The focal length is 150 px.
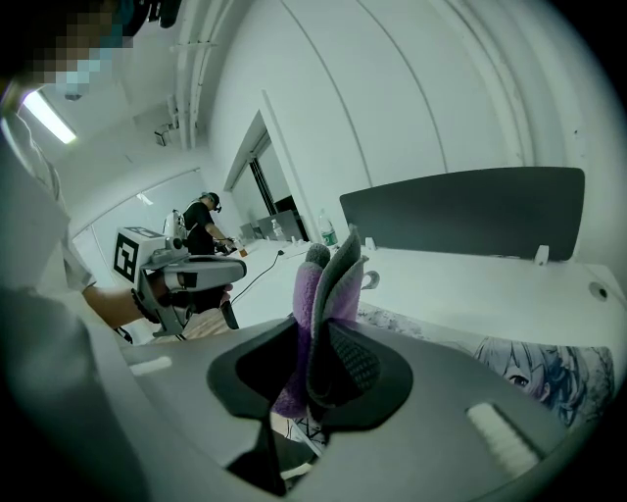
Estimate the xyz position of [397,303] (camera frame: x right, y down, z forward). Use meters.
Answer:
(0.206, 0.143, 0.325)

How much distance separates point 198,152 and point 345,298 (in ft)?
11.411

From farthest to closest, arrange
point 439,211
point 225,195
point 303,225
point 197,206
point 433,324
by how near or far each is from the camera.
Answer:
1. point 225,195
2. point 197,206
3. point 303,225
4. point 439,211
5. point 433,324

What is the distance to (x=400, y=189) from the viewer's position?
40.8cm

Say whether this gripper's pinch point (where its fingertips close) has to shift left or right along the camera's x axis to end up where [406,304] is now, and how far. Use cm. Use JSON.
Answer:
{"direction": "right", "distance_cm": 22.9}

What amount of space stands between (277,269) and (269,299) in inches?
10.21

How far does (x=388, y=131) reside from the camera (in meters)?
0.431

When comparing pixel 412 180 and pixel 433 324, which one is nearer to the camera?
pixel 433 324

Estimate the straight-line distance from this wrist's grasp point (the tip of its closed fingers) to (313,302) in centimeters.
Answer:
1.5

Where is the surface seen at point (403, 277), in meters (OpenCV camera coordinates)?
(0.262, 0.095, 0.392)

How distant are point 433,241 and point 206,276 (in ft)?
1.888

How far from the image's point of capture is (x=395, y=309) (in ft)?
1.025

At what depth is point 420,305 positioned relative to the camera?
0.947ft

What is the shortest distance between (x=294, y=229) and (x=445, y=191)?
87.8cm

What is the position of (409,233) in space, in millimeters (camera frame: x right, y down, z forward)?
(330, -40, 456)

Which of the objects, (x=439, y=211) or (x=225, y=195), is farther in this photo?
(x=225, y=195)

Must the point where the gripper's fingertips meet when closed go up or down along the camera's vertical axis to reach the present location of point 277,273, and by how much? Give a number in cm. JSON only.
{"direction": "down", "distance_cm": 8.9}

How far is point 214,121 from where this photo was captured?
148.3 cm

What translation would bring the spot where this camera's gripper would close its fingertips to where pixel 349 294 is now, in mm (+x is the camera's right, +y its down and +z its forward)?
(34, -15, 3)

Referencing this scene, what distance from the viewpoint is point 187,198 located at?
6.976ft

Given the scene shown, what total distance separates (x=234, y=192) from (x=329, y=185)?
233.8 centimetres

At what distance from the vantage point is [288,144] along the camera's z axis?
2.667 feet

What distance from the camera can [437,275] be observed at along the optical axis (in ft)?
1.119

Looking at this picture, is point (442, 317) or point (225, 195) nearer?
point (442, 317)

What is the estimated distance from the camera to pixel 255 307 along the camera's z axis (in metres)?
0.526

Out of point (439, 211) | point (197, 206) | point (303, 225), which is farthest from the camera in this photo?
point (197, 206)

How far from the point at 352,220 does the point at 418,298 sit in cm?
40.0
